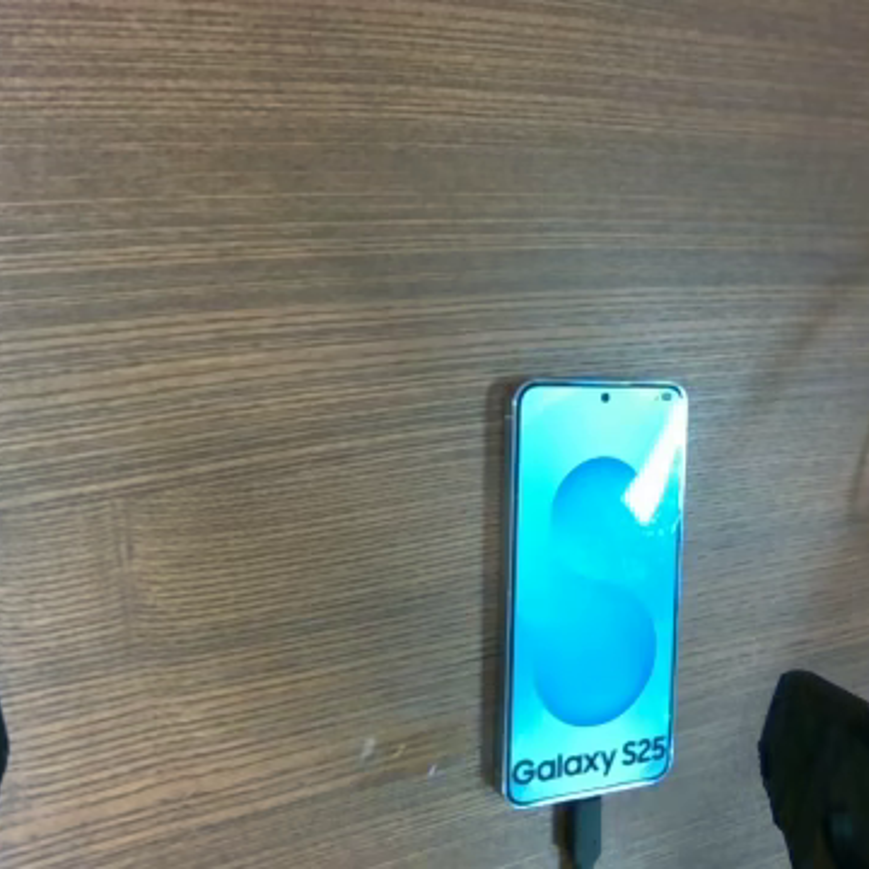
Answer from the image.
Q1. Measure longest side of the phone. Give it in m. Leave out the unit.
A1. 0.144

Q2. The phone — depth? Give it in m. Leave out the unit.
A2. 0.267

